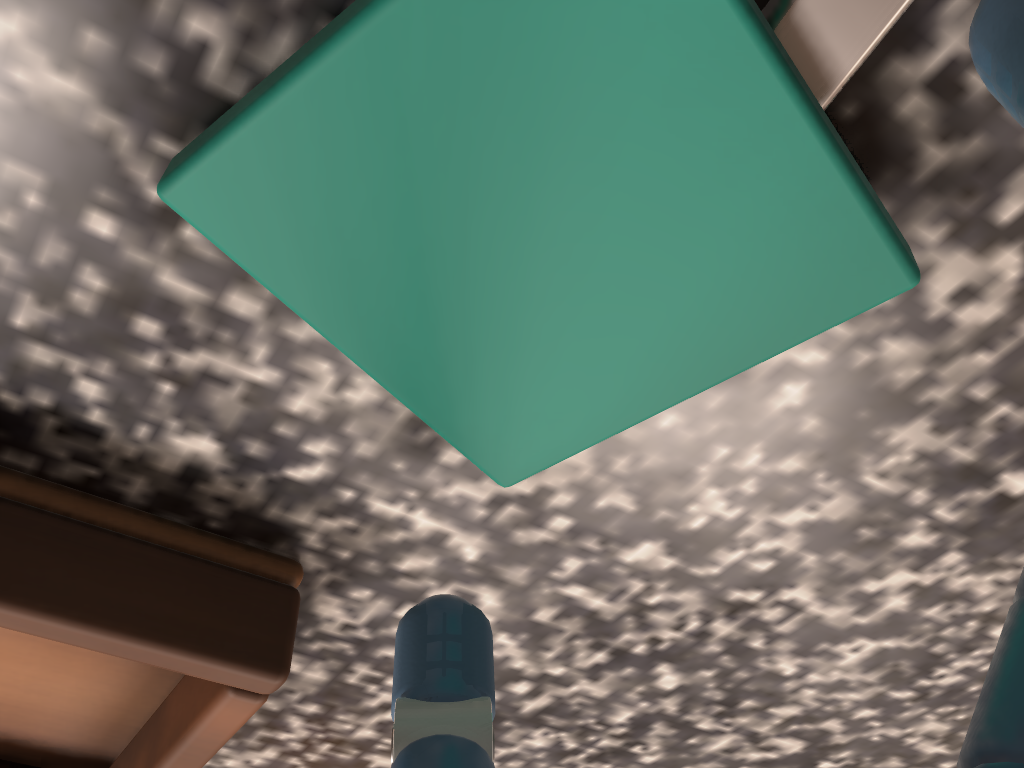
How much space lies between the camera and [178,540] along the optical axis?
20.4 centimetres

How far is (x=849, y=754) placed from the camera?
29.9 centimetres

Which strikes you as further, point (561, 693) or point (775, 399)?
point (561, 693)

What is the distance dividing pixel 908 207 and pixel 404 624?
11.2 centimetres

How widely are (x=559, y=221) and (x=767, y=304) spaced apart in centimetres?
3.4

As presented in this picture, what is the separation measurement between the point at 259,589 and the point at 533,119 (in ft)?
0.407

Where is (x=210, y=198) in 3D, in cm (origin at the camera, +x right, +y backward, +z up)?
(-4.3, -13.8, 2.6)

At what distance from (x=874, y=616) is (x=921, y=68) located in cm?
14.9

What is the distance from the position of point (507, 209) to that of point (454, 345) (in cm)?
2.7

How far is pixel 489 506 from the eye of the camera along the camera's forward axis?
8.15 inches

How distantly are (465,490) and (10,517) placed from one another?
8.7cm

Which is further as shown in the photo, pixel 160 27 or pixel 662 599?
pixel 662 599

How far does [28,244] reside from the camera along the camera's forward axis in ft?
0.512

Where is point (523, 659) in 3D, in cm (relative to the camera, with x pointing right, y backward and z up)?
(0.3, -25.3, -7.1)

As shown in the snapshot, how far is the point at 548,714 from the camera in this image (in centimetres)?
27.5

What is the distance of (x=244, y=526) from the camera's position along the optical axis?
8.27 inches

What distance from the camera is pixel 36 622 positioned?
0.180 m

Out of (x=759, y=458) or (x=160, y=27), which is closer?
(x=160, y=27)

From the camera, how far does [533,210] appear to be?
0.450ft

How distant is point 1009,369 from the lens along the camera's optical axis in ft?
0.595

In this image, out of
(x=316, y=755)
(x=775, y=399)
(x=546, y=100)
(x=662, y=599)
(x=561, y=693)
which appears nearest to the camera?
(x=546, y=100)

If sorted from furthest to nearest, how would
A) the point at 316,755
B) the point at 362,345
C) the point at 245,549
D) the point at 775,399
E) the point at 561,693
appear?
the point at 316,755 → the point at 561,693 → the point at 245,549 → the point at 775,399 → the point at 362,345

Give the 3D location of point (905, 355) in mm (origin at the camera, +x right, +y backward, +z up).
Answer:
(71, -178, 5)
